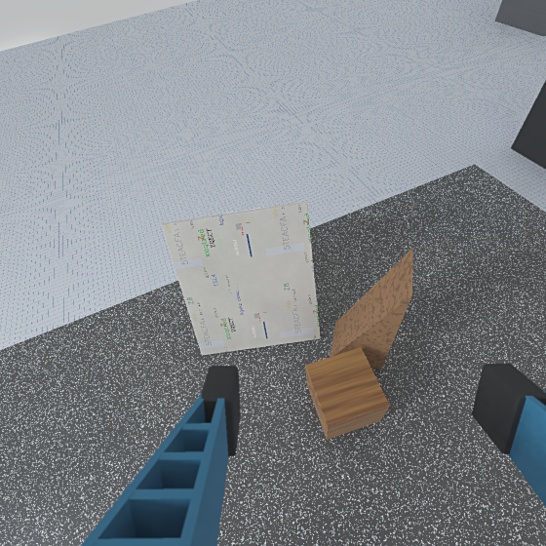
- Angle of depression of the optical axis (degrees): 52°
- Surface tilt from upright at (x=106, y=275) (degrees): 90°
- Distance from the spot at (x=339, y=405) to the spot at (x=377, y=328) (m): 0.07 m
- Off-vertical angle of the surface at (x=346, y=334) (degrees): 21°
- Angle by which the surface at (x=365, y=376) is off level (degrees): 0°
